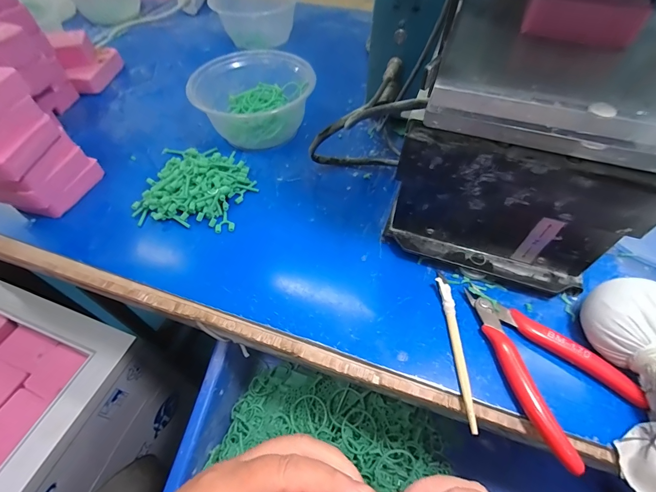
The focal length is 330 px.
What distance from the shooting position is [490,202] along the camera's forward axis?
23.0cm

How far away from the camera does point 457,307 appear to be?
0.260 metres

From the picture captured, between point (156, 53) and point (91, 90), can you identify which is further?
point (156, 53)

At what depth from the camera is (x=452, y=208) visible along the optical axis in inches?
9.84

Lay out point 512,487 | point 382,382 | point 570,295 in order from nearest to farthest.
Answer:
point 382,382
point 570,295
point 512,487

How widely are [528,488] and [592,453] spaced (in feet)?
0.440

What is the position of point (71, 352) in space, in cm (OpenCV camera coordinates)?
(-33.2, 13.7, 42.9)

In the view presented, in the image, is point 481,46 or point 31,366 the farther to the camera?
point 31,366

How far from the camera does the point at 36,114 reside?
285 millimetres

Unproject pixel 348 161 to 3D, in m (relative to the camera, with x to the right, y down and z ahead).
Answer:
(0.023, -0.091, 0.359)

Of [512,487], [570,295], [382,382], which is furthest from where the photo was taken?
[512,487]

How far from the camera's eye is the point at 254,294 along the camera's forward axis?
0.270 m

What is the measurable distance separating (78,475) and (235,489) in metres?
0.379

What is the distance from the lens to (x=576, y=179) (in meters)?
0.194

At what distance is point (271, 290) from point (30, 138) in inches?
9.46

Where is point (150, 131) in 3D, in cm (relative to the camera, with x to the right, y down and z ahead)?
(-21.5, -13.9, 40.2)

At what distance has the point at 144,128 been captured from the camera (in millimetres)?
404

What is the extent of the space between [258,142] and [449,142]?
0.230 meters

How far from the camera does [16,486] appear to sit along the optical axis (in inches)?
12.70

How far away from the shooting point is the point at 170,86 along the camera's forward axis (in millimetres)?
465

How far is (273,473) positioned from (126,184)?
1.042 feet

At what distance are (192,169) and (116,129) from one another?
0.159 m

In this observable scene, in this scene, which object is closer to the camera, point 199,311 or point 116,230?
point 199,311
